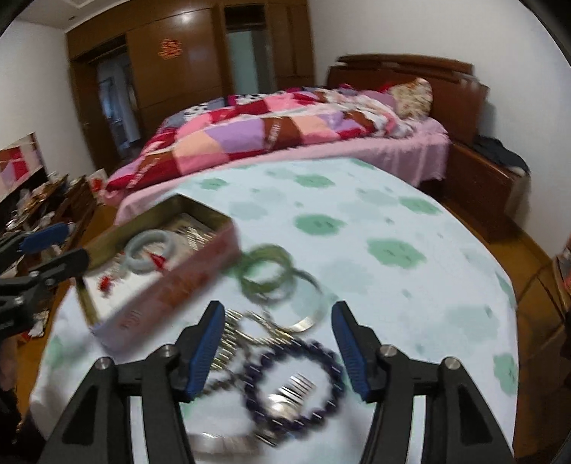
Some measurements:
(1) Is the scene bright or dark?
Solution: Bright
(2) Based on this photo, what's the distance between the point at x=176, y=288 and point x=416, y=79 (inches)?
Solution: 76
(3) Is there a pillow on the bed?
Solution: Yes, a patterned one
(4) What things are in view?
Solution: Bed, patterned blanket, pillow, wardrobe, open box, beads, bangles, spotted surface, black gripper jaws
